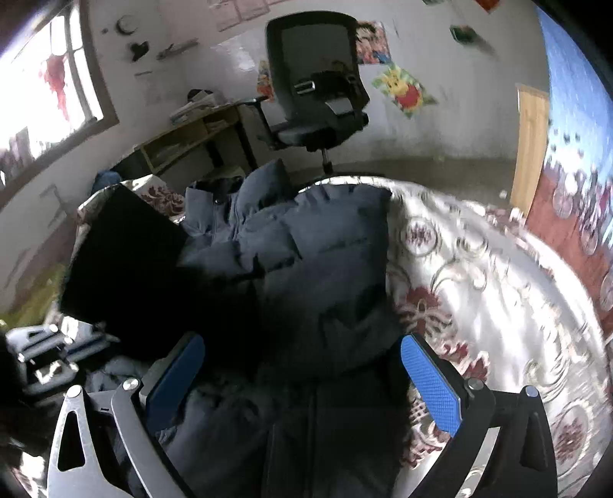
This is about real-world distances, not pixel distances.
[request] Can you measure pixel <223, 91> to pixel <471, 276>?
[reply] 1984 millimeters.
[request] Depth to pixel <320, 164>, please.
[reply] 1787 millimeters.
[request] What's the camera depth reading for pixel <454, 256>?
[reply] 240 millimeters.
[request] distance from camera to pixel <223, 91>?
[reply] 1391 millimeters.
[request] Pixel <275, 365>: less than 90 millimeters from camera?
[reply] No.
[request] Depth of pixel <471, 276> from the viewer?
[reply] 216 millimeters.
